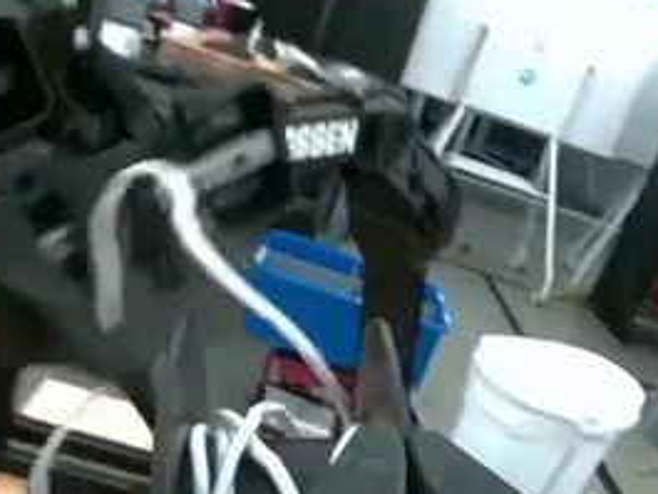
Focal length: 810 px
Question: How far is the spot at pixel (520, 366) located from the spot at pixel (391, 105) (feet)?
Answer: 4.9 feet.

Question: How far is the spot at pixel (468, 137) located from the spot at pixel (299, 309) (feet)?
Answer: 10.7 feet.

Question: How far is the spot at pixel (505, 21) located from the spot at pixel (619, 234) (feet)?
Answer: 4.6 feet.

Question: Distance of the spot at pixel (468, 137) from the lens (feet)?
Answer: 17.0 feet.

